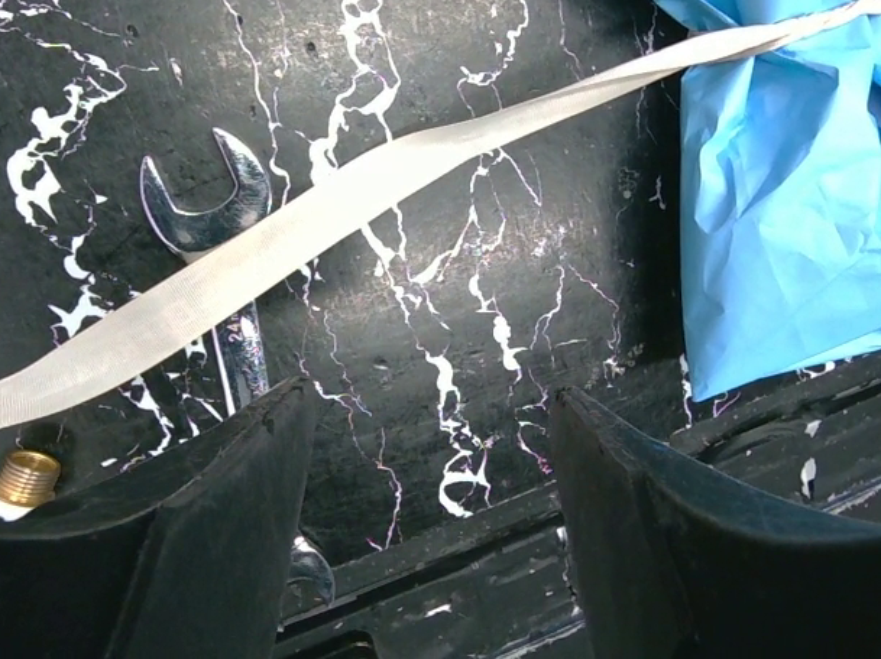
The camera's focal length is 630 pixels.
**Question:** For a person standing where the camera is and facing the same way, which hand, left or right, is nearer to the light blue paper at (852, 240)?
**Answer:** right

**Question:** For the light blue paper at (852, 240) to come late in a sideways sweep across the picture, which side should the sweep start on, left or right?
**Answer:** left

